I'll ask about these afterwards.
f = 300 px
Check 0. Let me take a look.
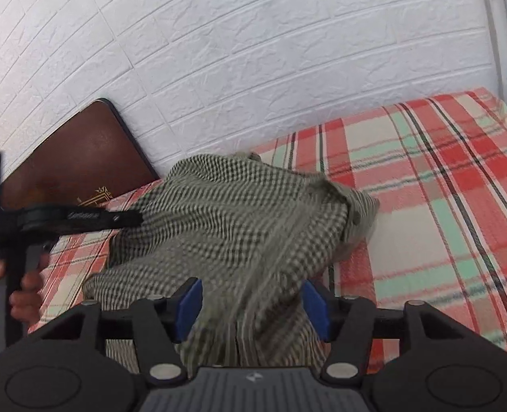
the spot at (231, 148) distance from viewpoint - 62.7 centimetres.
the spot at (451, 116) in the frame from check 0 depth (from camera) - 35.8 centimetres.
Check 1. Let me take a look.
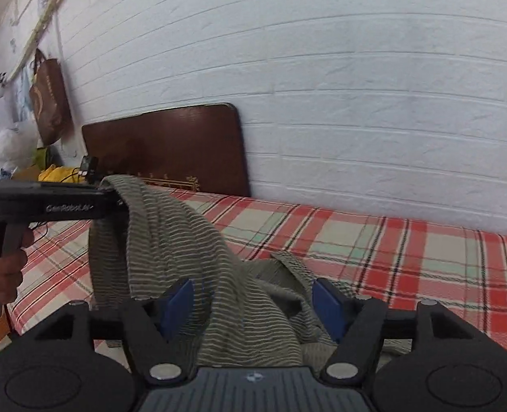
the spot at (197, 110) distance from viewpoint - 74.1 centimetres.
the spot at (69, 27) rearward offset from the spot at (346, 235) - 38.1 centimetres.
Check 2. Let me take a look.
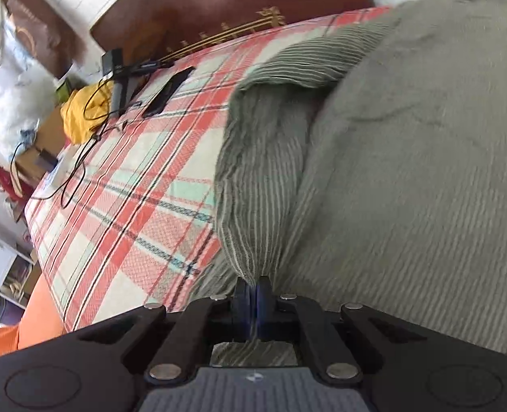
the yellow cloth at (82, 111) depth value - 74.3 centimetres.
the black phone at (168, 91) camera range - 58.5 centimetres.
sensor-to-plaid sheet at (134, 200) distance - 40.4 centimetres.
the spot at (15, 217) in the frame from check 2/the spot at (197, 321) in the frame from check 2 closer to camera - The spot at (197, 321) in the frame from check 2.
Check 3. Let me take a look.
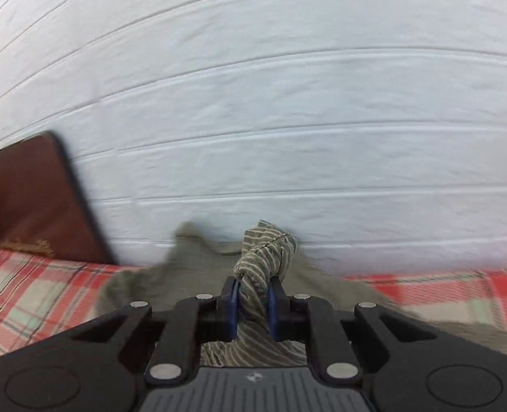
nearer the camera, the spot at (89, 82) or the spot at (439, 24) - The spot at (439, 24).
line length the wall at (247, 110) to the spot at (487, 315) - 34.8 centimetres.
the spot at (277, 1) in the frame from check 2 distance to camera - 44.2 centimetres.
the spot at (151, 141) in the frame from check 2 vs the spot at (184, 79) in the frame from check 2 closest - The spot at (151, 141) in the frame from check 2.
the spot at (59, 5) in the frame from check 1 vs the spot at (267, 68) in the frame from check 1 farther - The spot at (59, 5) in the frame from check 1.
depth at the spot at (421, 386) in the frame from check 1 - 4.5 centimetres.
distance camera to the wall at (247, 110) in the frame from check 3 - 30.4 centimetres.
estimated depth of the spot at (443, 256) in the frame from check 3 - 33.0 centimetres.
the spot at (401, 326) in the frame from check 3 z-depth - 7.3 centimetres.
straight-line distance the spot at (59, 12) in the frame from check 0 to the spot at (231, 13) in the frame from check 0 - 39.7 centimetres.
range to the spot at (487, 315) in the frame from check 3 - 23.7 centimetres.
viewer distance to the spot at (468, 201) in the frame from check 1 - 49.0 centimetres.
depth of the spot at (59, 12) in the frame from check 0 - 45.6 centimetres.
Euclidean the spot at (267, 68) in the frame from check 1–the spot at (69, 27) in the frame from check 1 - 95.1 centimetres.
